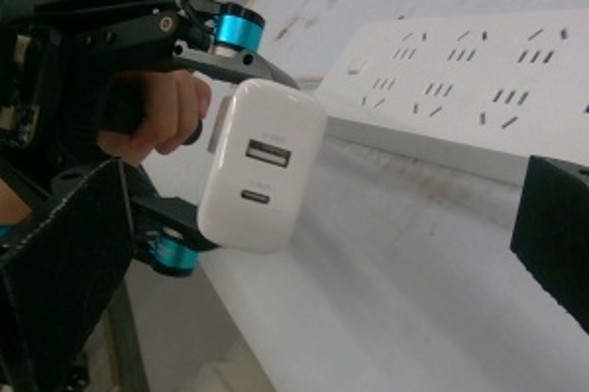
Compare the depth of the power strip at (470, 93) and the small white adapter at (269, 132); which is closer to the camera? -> That's the small white adapter.
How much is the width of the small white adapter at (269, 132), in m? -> Roughly 0.027 meters.
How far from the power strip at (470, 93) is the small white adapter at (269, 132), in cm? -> ~15.1 centimeters
